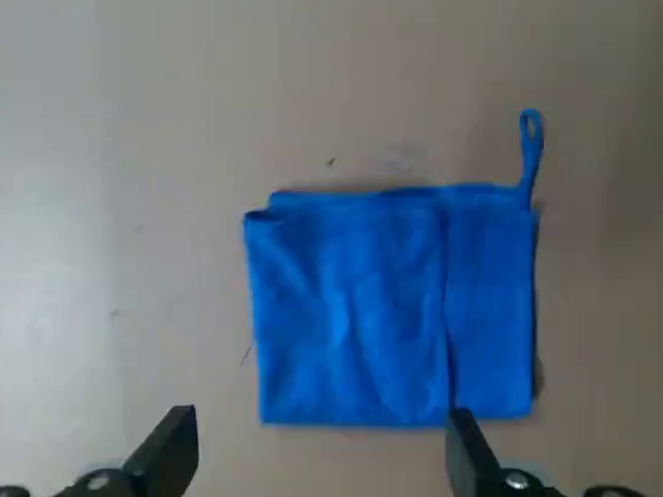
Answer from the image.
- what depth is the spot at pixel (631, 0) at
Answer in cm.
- 25.4cm
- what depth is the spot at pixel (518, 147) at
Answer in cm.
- 26.9cm
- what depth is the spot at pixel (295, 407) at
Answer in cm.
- 28.7cm
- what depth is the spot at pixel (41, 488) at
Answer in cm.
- 31.1cm
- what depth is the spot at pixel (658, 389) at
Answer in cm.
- 29.0cm
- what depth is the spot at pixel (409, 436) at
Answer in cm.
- 30.1cm
